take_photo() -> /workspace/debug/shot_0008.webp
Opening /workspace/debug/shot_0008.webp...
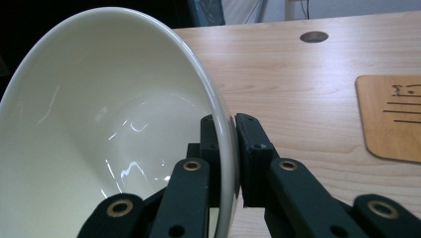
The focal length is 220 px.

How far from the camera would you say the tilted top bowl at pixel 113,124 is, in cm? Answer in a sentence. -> It's about 17.6 centimeters away.
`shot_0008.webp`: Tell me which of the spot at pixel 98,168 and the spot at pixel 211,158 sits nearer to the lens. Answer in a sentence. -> The spot at pixel 211,158 sits closer.
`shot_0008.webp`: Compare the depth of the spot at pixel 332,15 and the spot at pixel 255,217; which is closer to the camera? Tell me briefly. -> The spot at pixel 255,217, I think.
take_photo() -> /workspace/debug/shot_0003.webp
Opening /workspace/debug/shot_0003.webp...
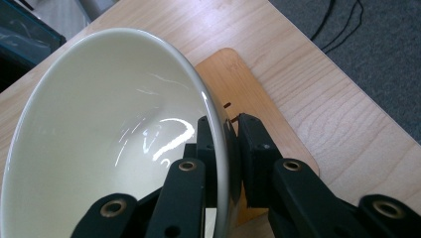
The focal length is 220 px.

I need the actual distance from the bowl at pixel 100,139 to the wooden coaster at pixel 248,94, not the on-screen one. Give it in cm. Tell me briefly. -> Looks like 12.8 centimeters.
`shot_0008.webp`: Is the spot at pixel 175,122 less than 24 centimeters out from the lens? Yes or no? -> yes
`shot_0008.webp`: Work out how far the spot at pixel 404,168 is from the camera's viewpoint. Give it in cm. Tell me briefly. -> Depth: 20.2 centimeters.
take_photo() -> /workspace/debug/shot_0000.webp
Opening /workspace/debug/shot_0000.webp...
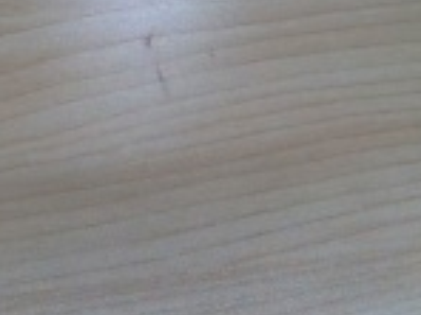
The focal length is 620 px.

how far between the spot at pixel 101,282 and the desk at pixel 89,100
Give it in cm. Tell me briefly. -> About 5.1 centimeters, straight-line.
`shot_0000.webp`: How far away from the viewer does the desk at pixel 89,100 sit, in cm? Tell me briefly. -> Looks like 15.3 centimeters.
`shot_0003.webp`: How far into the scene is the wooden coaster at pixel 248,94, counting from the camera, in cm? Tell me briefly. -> About 17.2 centimeters.
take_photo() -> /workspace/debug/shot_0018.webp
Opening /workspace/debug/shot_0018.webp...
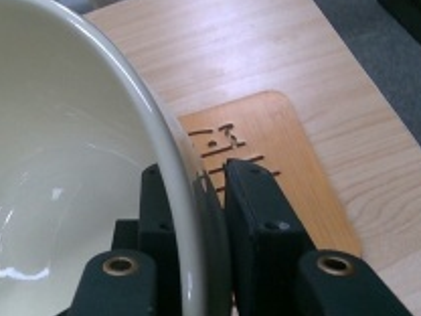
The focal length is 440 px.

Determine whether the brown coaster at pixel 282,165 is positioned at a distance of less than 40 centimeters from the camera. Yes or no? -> yes
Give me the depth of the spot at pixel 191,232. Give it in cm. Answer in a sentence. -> I'd say 7.4 centimeters.
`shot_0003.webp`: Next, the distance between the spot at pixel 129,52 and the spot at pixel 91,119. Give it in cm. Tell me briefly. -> Approximately 7.4 centimeters.
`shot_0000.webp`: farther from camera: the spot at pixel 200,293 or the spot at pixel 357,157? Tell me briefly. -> The spot at pixel 357,157, I'd say.
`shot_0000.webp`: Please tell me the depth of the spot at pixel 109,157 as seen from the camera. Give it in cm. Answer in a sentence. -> Its depth is about 14.2 centimeters.
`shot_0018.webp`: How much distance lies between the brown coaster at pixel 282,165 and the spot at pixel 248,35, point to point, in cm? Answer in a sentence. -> I get 14.7 centimeters.
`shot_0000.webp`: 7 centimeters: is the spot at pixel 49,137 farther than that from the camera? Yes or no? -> yes
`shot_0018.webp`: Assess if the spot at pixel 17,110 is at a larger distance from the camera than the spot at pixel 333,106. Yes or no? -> no
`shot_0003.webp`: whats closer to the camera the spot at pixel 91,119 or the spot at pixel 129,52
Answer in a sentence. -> It's the spot at pixel 129,52.
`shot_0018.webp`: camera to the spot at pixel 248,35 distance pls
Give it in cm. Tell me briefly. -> 36.0 centimeters, roughly.
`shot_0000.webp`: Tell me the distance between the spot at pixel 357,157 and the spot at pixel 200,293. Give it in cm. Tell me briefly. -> Around 5.6 centimeters, point to point.
